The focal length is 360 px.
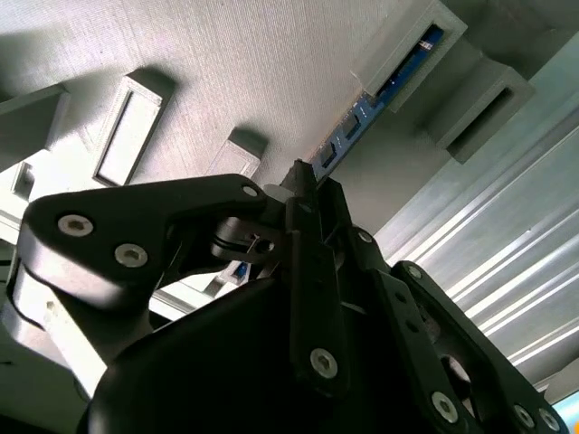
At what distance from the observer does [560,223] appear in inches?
7.37

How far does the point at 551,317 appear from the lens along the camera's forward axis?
0.223m

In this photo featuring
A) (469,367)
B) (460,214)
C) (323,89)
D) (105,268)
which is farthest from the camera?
(460,214)

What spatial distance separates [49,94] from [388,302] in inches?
6.19

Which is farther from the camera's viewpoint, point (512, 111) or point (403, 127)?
point (403, 127)

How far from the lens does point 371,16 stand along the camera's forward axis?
0.444 feet

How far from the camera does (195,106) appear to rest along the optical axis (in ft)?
0.514

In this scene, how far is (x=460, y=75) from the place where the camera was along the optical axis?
0.471 ft

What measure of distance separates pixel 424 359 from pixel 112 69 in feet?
0.516

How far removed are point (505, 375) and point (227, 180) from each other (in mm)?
95

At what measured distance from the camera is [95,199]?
8.2cm

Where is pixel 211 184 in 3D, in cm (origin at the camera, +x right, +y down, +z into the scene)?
(-2.3, -0.9, 10.9)

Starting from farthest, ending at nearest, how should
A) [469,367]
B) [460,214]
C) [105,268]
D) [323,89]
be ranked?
[460,214] → [323,89] → [469,367] → [105,268]

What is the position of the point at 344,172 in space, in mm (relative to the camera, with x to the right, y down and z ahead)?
(27, -20, 171)

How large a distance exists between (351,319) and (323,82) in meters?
0.100

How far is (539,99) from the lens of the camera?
154 mm

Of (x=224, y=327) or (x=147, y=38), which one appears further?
(x=147, y=38)

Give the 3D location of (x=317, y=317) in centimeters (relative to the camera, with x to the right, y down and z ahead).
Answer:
(0.6, 2.2, 7.7)

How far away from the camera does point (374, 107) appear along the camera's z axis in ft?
0.428

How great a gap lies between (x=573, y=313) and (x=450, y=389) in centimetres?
20.6

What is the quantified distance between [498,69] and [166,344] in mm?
136

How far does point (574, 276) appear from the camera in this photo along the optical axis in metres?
0.205
